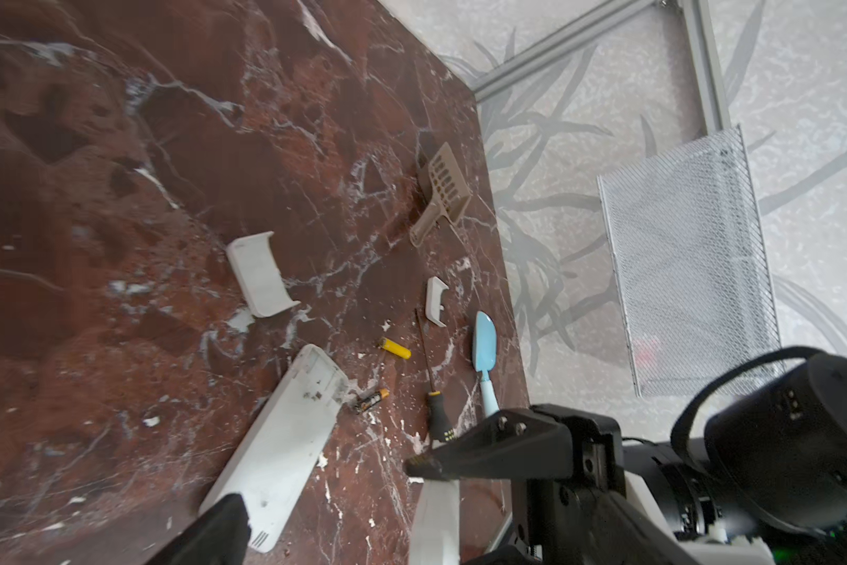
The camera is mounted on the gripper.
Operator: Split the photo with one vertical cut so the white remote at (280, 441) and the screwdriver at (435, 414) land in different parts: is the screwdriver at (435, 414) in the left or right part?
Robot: right
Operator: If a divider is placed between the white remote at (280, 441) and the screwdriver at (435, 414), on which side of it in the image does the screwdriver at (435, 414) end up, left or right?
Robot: right
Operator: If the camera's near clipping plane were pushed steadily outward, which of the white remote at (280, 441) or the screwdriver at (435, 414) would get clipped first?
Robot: the white remote
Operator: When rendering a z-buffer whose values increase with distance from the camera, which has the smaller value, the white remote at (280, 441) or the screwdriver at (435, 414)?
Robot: the white remote
